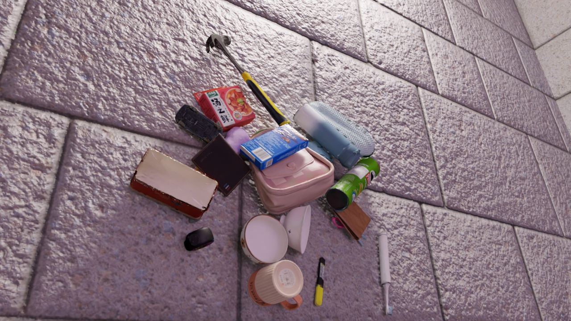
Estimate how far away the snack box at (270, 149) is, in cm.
102.3
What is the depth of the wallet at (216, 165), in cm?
97.3
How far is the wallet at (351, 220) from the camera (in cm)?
113.8
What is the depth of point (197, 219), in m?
0.930
